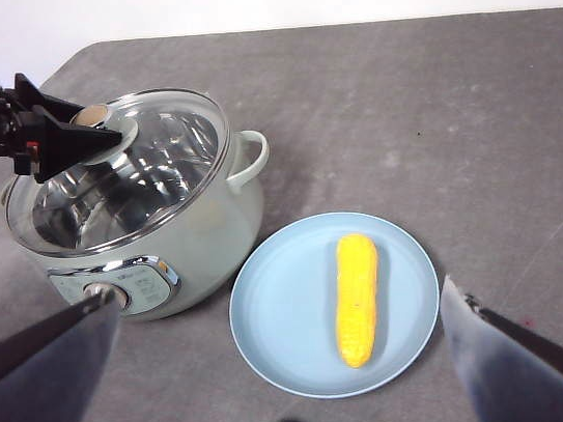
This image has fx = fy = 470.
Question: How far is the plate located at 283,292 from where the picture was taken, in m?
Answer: about 0.476 m

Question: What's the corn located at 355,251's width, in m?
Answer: about 0.033 m

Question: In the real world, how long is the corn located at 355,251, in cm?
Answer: about 12.8 cm

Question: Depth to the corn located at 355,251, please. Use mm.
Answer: about 448 mm

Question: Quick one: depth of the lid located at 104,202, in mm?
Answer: about 539 mm

